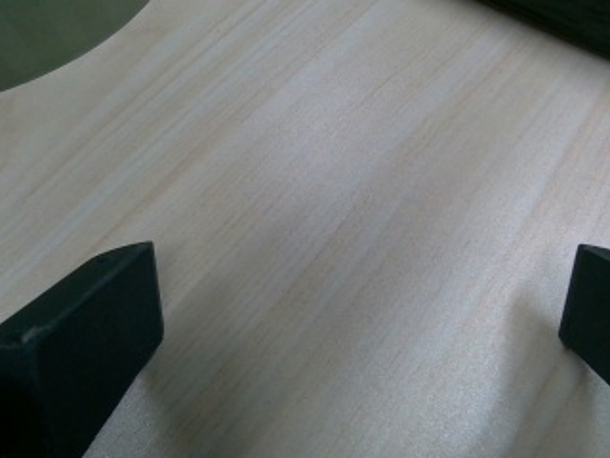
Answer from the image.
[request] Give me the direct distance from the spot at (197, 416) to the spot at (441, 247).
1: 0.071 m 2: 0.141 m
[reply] 1
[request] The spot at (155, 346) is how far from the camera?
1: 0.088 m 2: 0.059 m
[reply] 1
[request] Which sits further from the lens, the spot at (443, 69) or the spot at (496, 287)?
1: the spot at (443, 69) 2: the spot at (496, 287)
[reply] 1
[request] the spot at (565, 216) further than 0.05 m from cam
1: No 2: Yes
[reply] 2
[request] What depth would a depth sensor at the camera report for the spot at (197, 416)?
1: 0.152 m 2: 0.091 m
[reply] 2
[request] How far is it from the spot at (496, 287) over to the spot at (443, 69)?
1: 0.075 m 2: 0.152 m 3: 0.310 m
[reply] 1
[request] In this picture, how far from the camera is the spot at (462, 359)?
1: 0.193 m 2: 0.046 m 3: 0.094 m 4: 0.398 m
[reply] 3
